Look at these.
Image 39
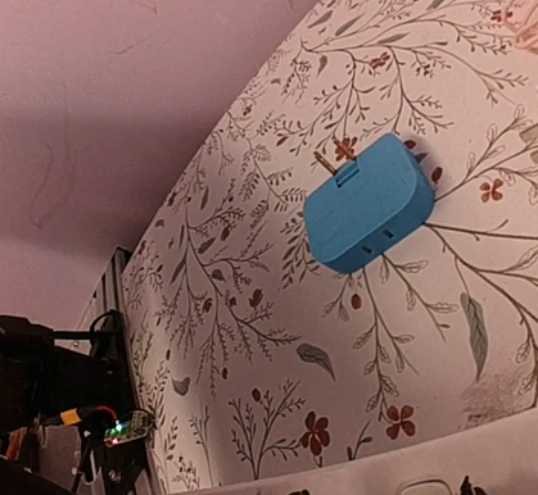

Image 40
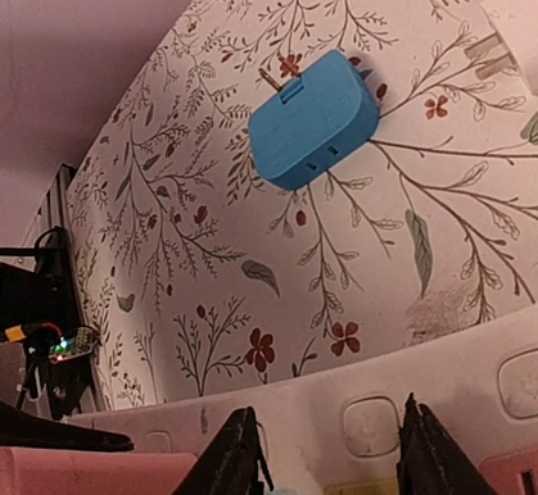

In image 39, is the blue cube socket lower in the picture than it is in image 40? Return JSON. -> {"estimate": "yes"}
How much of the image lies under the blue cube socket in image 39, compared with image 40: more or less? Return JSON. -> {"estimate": "less"}
